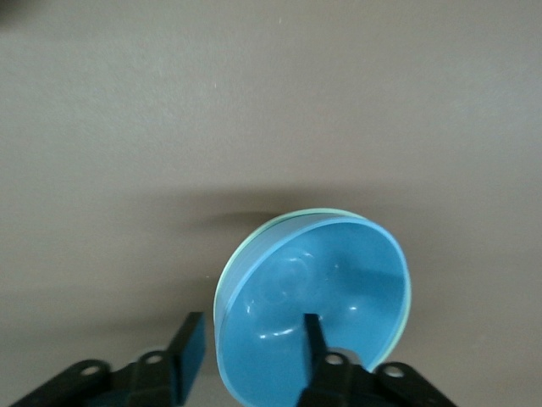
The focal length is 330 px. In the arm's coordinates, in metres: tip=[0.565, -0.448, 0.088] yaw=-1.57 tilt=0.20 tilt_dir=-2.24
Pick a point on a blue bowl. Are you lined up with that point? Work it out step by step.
Blue bowl: pixel (339, 280)
Where the gripper would land: (241, 261)
Gap right in the image ≈ 0.069 m
Gap up in the image ≈ -0.008 m
Image right, in the arm's axes = (cos(yaw), sin(yaw)) = (cos(-1.57), sin(-1.57)) = (0.001, -1.000)
Image up, in the arm's axes = (-sin(yaw), cos(yaw)) = (1.000, 0.001)
Move = gap right · image right + gap up · image up = 0.069 · (0.001, -1.000) + (-0.008) · (1.000, 0.001) = (-0.008, -0.069) m
New position = tip + move = (0.565, -0.448) + (-0.008, -0.069) = (0.557, -0.517) m
Length of the move = √((-0.008)² + (-0.069)²) = 0.069 m
Lined up (within 0.02 m)? 0.069 ≥ 0.02, so no
